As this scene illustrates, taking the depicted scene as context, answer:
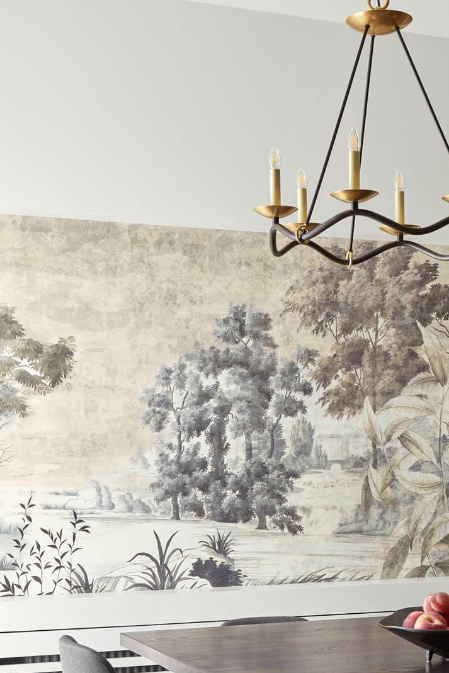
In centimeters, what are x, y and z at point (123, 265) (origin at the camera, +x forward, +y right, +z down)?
(382, -41, -28)

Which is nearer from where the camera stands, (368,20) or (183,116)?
(368,20)

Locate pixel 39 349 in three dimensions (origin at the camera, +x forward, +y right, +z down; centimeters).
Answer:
(367, -72, 5)

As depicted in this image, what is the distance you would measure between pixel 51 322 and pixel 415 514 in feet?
5.92

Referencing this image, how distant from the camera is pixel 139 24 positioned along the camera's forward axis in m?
3.93

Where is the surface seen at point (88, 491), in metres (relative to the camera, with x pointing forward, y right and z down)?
(3.67, -0.54, 0.61)

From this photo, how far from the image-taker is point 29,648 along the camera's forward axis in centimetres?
348

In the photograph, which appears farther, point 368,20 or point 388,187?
point 388,187

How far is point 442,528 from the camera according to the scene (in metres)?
4.15

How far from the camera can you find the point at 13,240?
3677mm

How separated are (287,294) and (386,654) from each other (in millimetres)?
1882

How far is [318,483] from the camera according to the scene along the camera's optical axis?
3.99 metres

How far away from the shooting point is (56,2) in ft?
12.6

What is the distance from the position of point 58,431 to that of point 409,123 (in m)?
2.09

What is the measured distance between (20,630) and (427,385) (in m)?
2.03

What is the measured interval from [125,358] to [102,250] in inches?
17.4

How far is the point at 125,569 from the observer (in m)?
3.68

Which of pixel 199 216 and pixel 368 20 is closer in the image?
pixel 368 20

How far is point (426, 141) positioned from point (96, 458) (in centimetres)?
206

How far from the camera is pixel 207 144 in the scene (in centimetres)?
397

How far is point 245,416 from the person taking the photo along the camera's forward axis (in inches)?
154
